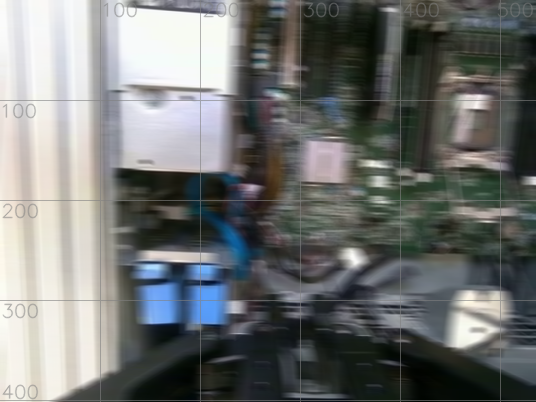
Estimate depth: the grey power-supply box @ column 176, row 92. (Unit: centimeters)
18.2 cm.
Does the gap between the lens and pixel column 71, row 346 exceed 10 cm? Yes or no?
Yes.
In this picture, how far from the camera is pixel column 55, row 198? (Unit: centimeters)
18.1 cm.
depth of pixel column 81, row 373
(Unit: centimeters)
19.9 cm.
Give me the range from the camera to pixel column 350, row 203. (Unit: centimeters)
34.2 cm.
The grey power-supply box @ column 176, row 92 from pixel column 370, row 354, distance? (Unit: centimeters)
15.8 cm.
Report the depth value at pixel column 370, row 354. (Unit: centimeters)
9.7 cm.
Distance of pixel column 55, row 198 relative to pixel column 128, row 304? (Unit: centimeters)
8.6 cm.
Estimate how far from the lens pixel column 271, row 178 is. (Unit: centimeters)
25.7 cm.
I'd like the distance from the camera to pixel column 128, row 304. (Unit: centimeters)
22.4 cm.
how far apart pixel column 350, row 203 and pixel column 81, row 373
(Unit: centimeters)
26.6 cm.
